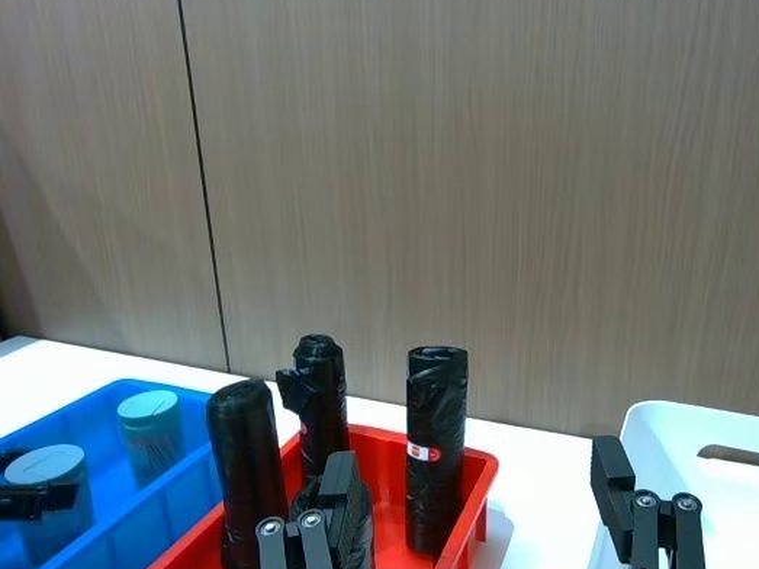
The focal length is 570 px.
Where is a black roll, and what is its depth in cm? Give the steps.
Position in the image: (437, 379)
Opposite edges: (408, 451), (462, 451)
Size in pixels = 462 - 408 = 54 px
Actual size ≈ 4.1 cm
Depth = focal length × actual size / size in pixels = 570 × 4.1 / 54 = 43.3 cm
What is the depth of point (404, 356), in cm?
66.3
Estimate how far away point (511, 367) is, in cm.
62.5
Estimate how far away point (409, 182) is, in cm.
59.7
